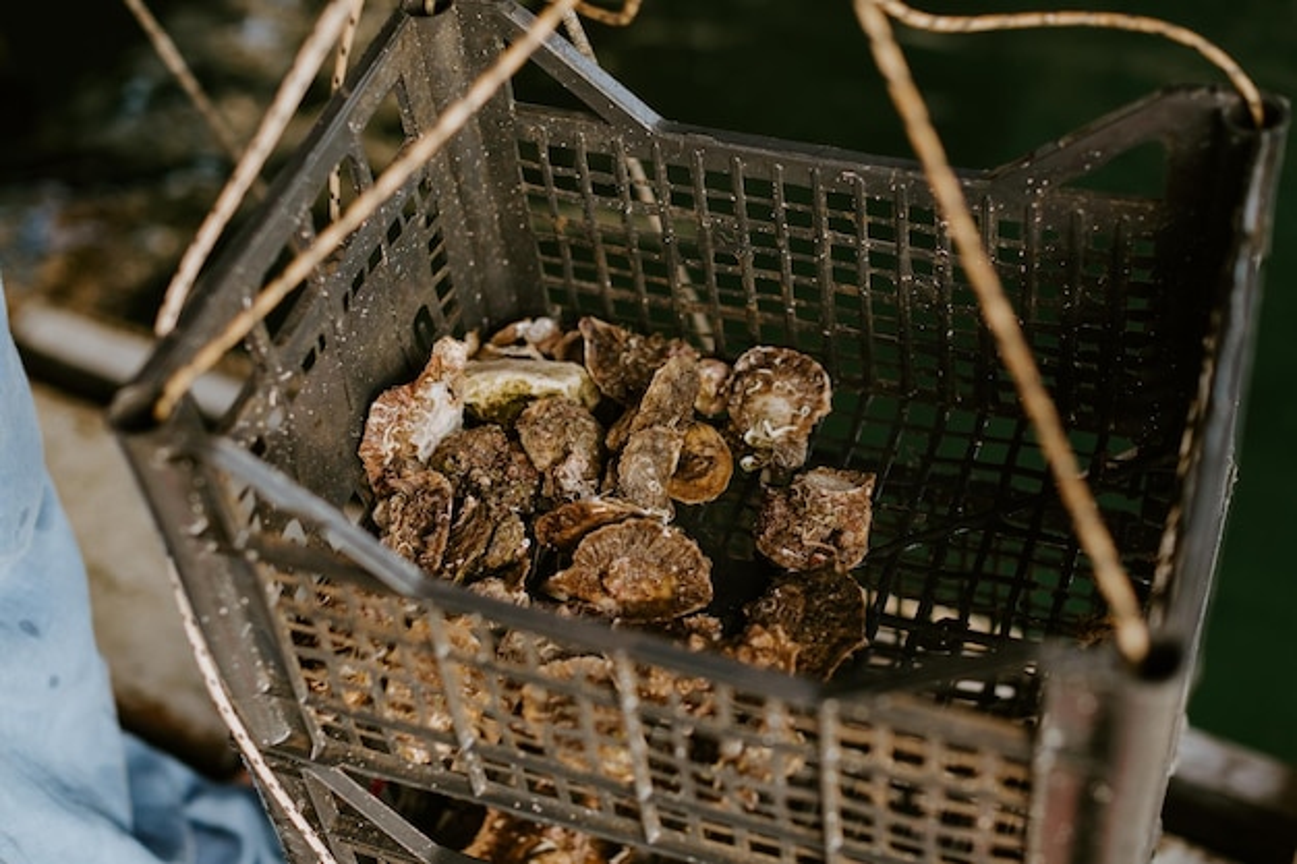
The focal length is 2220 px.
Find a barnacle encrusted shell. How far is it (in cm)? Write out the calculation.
Position in the image: (637, 572)
Endpoints: (545, 581), (709, 572)
Size in the image = √((709 - 545)² + (581 - 572)²) = 164 px
Physical size ≈ 8.5 cm
Distance = focal length × physical size / size in the image = 2220 × 8.5 / 164 = 115.1 cm
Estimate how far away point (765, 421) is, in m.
1.234
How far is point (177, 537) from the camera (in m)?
0.991
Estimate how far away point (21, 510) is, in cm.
116.4
